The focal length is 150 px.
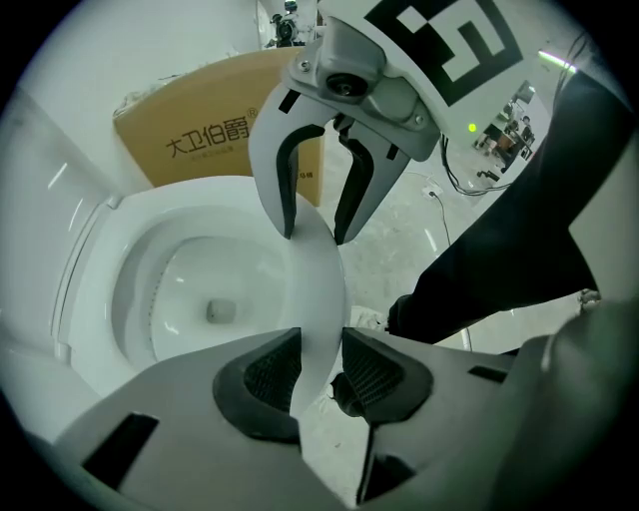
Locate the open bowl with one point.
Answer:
(201, 298)

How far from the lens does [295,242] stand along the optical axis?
14.7cm

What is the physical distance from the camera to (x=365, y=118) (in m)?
0.07

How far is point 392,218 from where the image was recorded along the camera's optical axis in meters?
0.76

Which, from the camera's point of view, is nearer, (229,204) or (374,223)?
(229,204)

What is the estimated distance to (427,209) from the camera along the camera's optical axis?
0.82 m

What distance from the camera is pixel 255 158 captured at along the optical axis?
0.09m

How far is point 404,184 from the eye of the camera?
916 millimetres

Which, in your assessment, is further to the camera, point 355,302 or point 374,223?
point 374,223

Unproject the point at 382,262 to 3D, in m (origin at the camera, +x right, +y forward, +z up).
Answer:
(0.274, 0.643, -0.036)

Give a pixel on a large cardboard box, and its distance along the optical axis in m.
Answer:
(201, 141), 0.370 m

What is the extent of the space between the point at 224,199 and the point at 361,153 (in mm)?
164

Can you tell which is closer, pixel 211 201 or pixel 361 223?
pixel 361 223

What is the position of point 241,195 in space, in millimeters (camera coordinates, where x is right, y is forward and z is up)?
(-96, 163, 72)

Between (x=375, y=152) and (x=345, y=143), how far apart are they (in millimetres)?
20

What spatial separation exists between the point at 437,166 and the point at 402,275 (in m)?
1.30

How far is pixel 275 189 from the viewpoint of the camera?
0.10 meters

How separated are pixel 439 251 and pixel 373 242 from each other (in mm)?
390

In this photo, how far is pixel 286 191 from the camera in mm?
105
